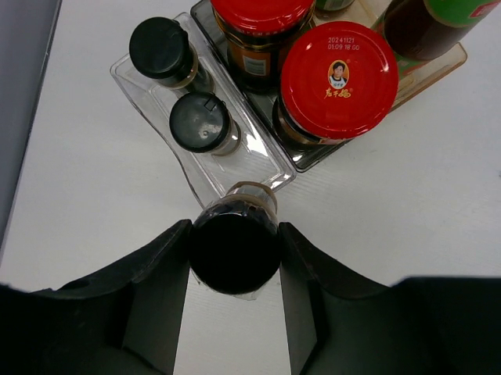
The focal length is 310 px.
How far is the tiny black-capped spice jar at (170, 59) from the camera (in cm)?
21.4
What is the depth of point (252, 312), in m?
0.319
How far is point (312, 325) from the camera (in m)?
0.073
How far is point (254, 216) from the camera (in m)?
0.127
